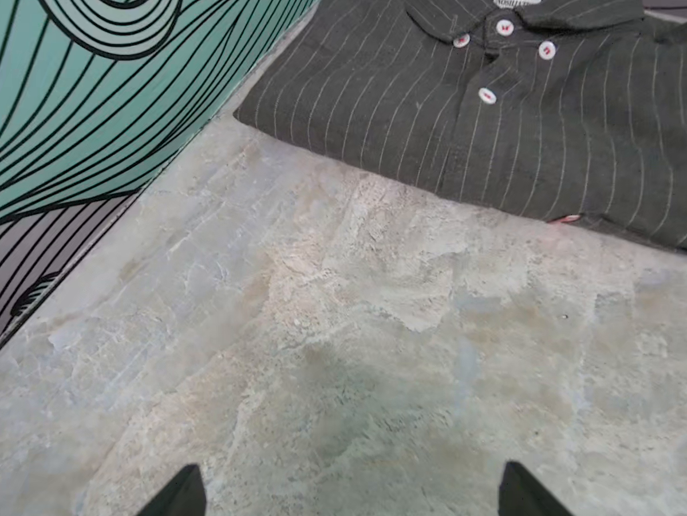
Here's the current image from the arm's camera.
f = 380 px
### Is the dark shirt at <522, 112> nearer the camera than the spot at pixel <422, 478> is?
no

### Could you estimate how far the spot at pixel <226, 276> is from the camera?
around 21.7 cm

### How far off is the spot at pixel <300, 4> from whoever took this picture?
around 41.9 cm

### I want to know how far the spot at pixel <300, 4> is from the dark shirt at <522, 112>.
around 30.4 cm

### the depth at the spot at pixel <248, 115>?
around 24.4 cm

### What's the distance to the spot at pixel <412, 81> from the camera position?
around 24.0 cm

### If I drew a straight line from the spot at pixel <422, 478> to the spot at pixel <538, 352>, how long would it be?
around 7.9 cm

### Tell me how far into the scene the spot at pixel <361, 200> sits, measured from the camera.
around 24.2 cm

